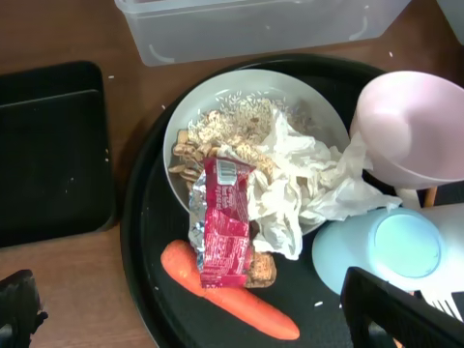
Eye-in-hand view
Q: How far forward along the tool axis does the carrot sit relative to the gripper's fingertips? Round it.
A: 12 centimeters along the approach axis.
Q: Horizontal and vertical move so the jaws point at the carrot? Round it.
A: It needs 3 centimeters right and 14 centimeters down.
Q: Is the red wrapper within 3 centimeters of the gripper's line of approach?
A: no
